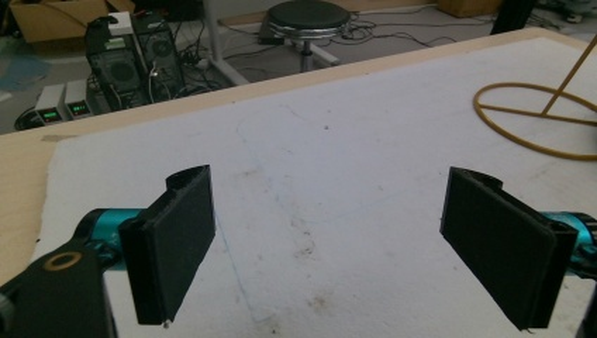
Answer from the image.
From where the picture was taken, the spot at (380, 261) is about 9.0 in away.
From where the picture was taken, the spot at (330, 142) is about 13.0 in away.
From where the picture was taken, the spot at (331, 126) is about 13.9 in away.
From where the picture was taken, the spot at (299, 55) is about 80.0 in away.
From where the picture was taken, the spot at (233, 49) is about 81.7 in away.
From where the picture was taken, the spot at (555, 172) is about 11.8 in away.
